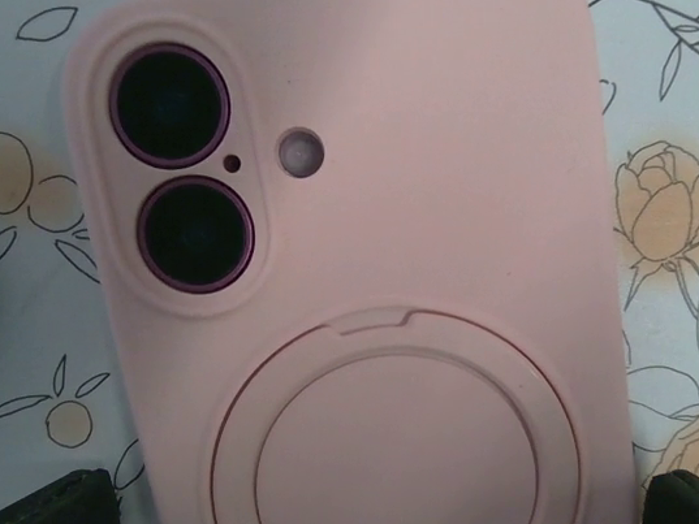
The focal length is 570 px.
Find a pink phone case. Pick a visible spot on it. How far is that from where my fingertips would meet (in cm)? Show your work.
Where the fingertips would meet: pixel (382, 501), depth ≈ 9.5 cm
Pink phone case: pixel (365, 286), depth ≈ 8.1 cm
Forward = object depth − fingertip depth = 8.1 − 9.5 = -1.4 cm
Right of the fingertips ≈ -0.3 cm
Down from the fingertips ≈ -3.6 cm
Total distance = √(forward² + right² + down²) = √((-1.4)² + (-0.3)² + (-3.6)²) = 3.9 cm
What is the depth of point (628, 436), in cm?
8.7
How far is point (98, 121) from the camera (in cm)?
7.6
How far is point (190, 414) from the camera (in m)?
0.084
